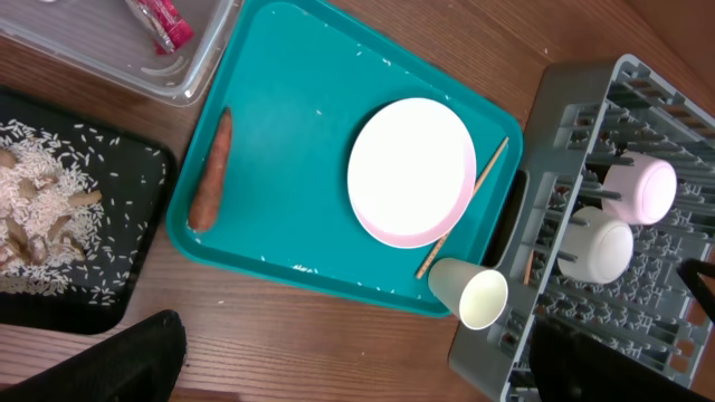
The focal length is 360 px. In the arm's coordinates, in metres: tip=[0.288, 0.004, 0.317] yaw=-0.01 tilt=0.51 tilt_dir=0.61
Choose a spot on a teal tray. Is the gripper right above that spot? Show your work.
Teal tray: pixel (314, 70)
Where the gripper would land: (231, 185)
Error right in the image ≈ 0.091 m
Error up in the image ≈ 0.124 m
Image right, in the arm's axes = (cos(yaw), sin(yaw)) = (cos(-0.01), sin(-0.01)) = (1.000, -0.010)
Image up, in the arm's axes = (-sin(yaw), cos(yaw)) = (0.010, 1.000)
Move = error right × image right + error up × image up = 0.091 × (1.000, -0.010) + 0.124 × (0.010, 1.000) = (0.092, 0.123) m
New position = tip + move = (0.288, 0.004) + (0.092, 0.123) = (0.380, 0.127) m
Distance to move = √(0.092² + 0.123²) = 0.154 m
Lined up (within 0.02 m)? 0.154 ≥ 0.02, so no
